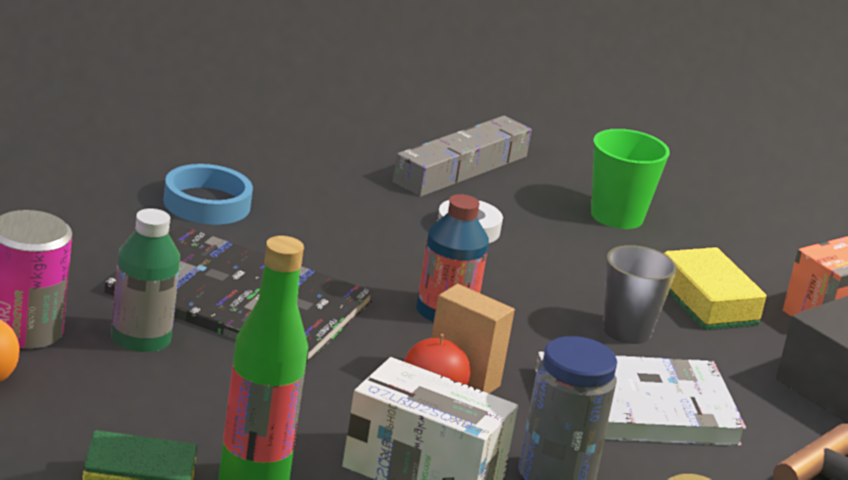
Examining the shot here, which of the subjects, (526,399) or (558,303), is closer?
(526,399)

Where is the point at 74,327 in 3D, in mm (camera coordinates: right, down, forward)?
(-327, 82, 2160)

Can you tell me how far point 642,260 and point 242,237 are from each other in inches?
16.15

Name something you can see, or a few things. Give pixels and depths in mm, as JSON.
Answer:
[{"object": "box", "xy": [426, 428], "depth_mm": 1962}]

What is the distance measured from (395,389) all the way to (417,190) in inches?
21.78

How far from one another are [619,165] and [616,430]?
436 mm

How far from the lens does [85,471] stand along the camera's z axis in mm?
1906

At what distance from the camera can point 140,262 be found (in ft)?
6.885

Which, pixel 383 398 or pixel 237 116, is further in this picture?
pixel 237 116

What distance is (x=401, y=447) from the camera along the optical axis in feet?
6.498

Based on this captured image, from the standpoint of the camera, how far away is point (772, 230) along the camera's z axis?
101.09 inches

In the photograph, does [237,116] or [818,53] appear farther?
[818,53]

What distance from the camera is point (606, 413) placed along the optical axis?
199.7cm

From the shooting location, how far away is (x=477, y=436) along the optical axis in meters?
1.943

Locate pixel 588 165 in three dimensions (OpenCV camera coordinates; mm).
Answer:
(189, -86, 2649)

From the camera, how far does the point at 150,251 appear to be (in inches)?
82.65

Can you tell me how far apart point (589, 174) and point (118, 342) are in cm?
69.9

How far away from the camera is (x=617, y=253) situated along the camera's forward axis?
7.529ft
